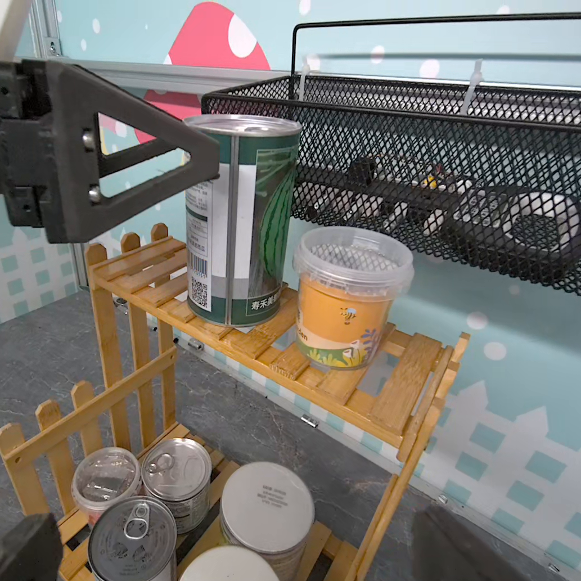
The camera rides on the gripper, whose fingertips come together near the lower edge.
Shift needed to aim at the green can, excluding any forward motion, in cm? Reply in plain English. 0.2 centimetres right and 4.7 centimetres up should do it.
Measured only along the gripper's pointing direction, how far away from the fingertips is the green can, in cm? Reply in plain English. Something like 17.5 centimetres.
